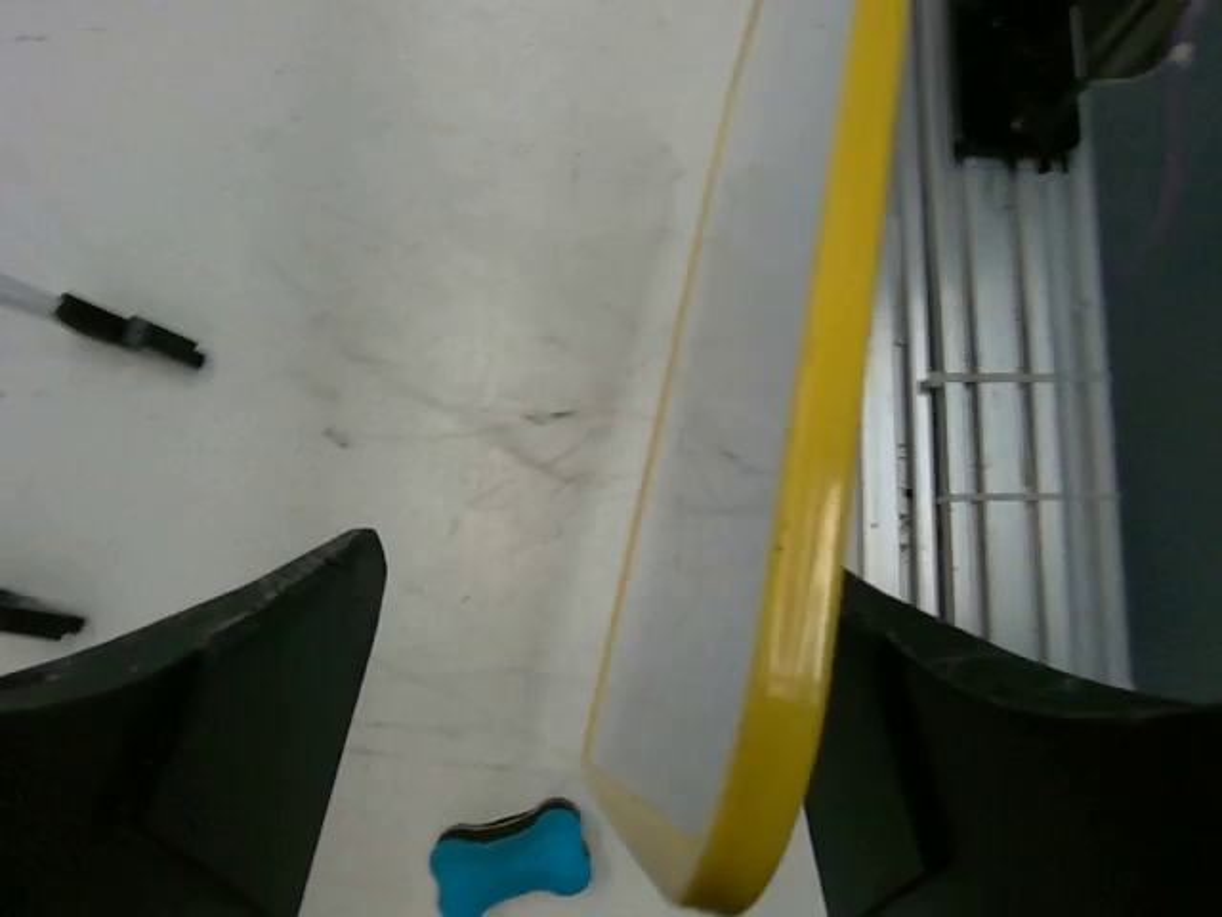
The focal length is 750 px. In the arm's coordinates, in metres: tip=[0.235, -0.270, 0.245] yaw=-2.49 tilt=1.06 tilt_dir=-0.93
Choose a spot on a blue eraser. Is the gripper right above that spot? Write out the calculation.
Blue eraser: pixel (489, 864)
Going straight down, the gripper lands at: (578, 579)
Gap right in the image ≈ -0.039 m
Gap up in the image ≈ -0.131 m
Image right, in the arm's axes = (cos(yaw), sin(yaw)) = (cos(-2.49), sin(-2.49)) = (-0.795, -0.606)
Image up, in the arm's axes = (-sin(yaw), cos(yaw)) = (0.606, -0.795)
Move = gap right × image right + gap up × image up = -0.039 × (-0.795, -0.606) + (-0.131) × (0.606, -0.795) = (-0.048, 0.128) m
Target = tip + move = (0.235, -0.270) + (-0.048, 0.128) = (0.187, -0.142) m
Distance to move = √((-0.048)² + 0.128²) = 0.137 m
Lined up (within 0.02 m)? 0.137 ≥ 0.02, so no
